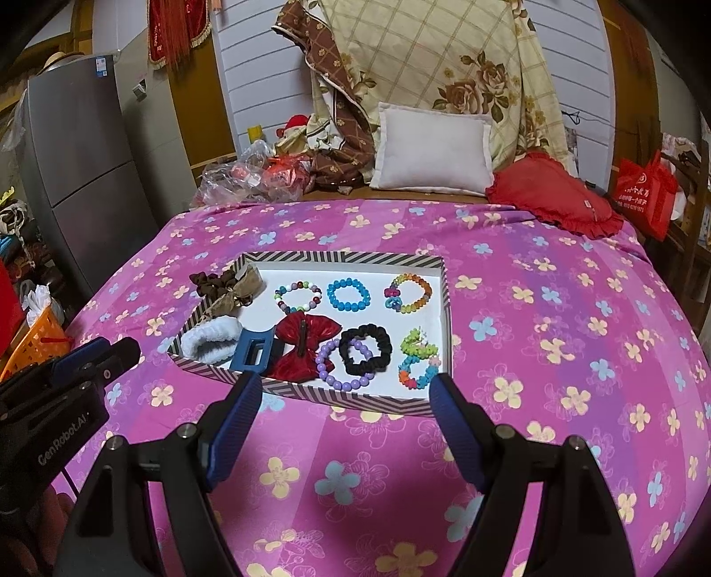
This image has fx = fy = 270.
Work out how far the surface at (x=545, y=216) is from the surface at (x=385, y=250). Approx. 443mm
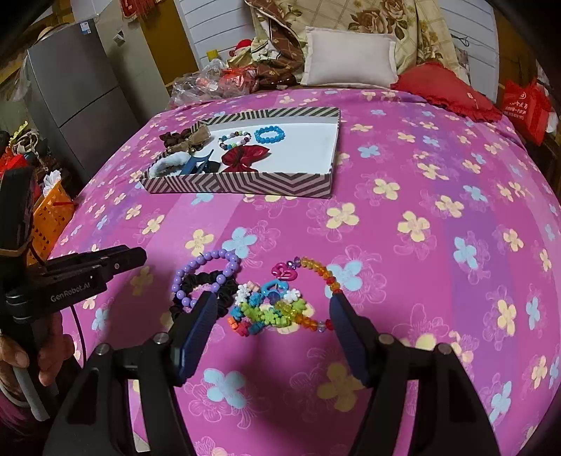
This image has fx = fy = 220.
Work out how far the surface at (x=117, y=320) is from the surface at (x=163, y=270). Approx. 93mm
